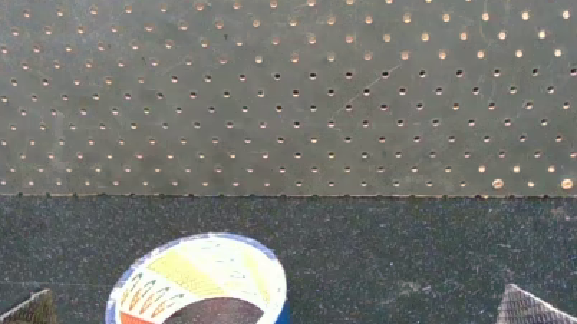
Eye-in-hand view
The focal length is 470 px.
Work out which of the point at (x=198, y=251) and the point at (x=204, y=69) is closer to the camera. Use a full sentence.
Between the point at (x=204, y=69) and the point at (x=198, y=251), the nearer to the camera turns out to be the point at (x=198, y=251).
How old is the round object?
Can't tell from the photo.
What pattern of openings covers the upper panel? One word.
Holes
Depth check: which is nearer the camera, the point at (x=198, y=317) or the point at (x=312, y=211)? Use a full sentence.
Of the point at (x=198, y=317) and the point at (x=312, y=211), the camera is closer to the point at (x=198, y=317).
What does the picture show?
A round object with a bright, printed face and a blue edge sits on a dark speckled surface, in front of a grey perforated panel, with two gripper tips at the lower corners.
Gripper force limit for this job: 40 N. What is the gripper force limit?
40 N
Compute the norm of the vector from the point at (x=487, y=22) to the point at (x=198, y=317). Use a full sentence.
Between the point at (x=487, y=22) and the point at (x=198, y=317), the distance is 10.4 inches.
